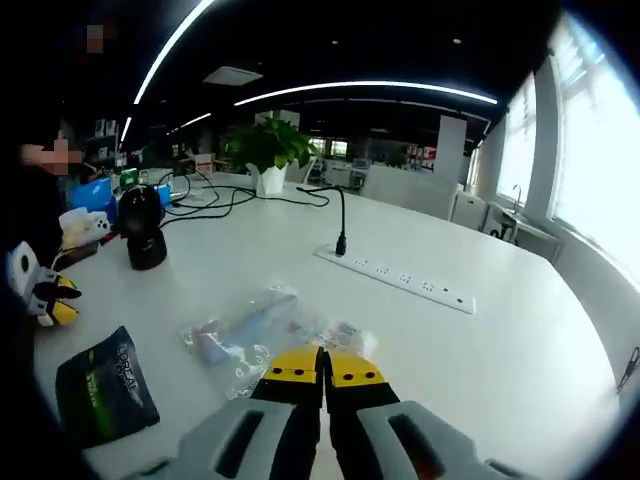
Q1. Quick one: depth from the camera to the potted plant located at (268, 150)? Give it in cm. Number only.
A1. 66.8

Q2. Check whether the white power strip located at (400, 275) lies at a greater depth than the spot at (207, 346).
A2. yep

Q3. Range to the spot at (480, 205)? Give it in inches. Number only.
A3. 85.2

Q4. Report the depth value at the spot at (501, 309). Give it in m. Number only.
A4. 0.265

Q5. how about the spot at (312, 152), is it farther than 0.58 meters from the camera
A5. yep

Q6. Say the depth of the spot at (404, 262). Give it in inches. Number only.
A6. 15.4

